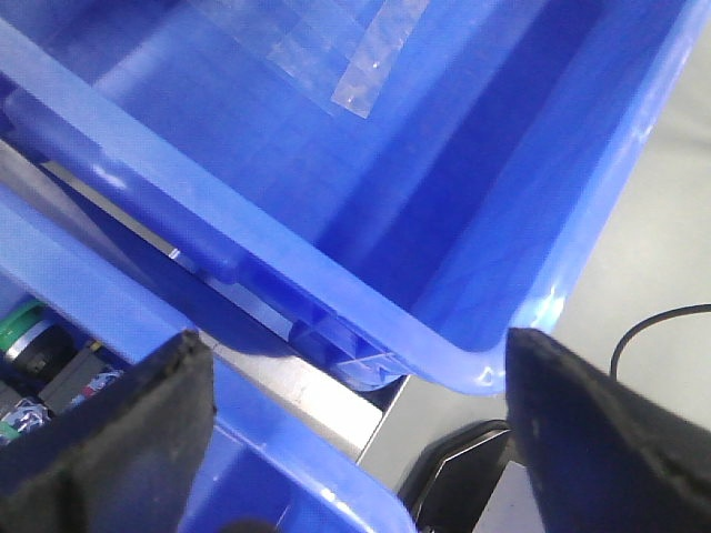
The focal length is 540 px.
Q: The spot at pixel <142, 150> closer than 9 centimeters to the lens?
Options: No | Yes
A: No
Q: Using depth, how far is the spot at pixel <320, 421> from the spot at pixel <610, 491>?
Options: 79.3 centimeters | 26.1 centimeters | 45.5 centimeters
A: 26.1 centimeters
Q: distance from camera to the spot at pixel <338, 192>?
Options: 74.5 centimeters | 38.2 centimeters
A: 38.2 centimeters
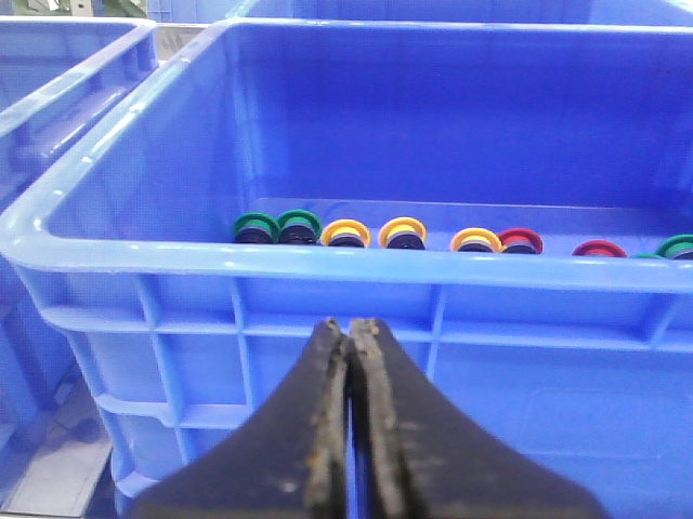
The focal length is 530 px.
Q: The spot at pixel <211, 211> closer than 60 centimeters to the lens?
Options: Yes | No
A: Yes
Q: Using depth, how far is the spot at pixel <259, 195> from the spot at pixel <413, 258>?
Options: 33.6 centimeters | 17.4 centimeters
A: 33.6 centimeters
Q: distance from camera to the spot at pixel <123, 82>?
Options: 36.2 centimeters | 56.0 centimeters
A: 36.2 centimeters
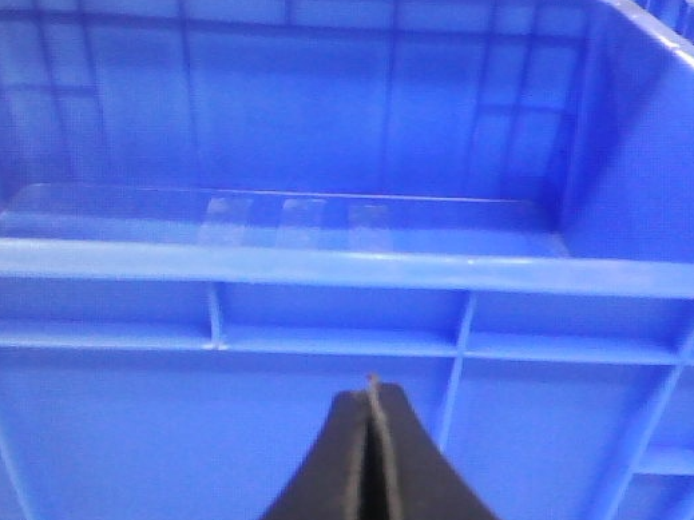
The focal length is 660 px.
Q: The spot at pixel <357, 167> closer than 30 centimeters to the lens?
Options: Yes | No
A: No
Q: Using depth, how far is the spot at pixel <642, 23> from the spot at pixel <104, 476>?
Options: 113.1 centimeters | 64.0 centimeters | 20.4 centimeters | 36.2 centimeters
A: 36.2 centimeters
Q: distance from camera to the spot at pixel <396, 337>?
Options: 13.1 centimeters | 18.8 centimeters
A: 18.8 centimeters
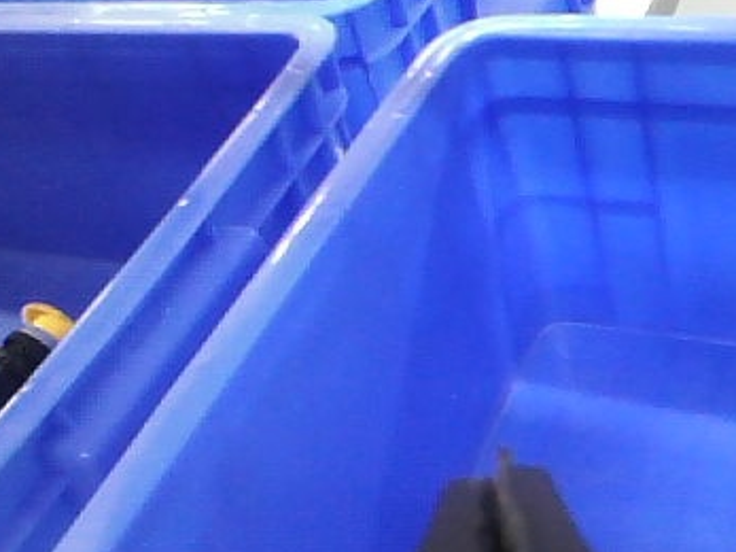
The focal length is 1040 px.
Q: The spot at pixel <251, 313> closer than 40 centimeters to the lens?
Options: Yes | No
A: Yes
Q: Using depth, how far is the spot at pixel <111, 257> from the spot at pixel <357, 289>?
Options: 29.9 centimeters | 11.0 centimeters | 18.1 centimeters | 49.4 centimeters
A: 29.9 centimeters
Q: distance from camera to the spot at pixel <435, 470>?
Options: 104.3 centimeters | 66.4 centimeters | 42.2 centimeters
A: 42.2 centimeters
